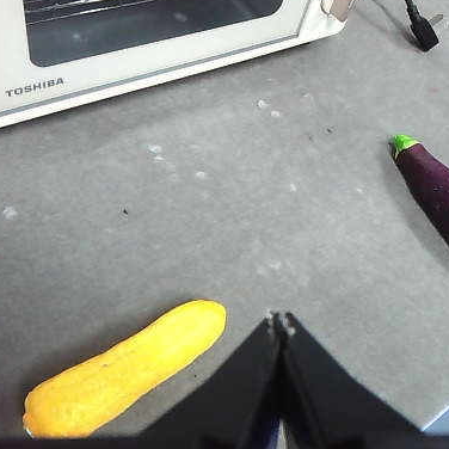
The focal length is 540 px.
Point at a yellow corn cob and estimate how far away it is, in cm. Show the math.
Pixel: (92, 393)
Edges: (112, 347), (140, 396)
Span in pixels = sqrt((140 - 112)**2 + (396 - 347)**2) = 56 px
Actual span ~ 3.3 cm
Depth = focal length * actual span / span in pixels = 540 * 3.3 / 56 = 31.8 cm
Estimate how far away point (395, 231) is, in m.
0.482
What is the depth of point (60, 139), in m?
0.439
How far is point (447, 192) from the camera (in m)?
0.481
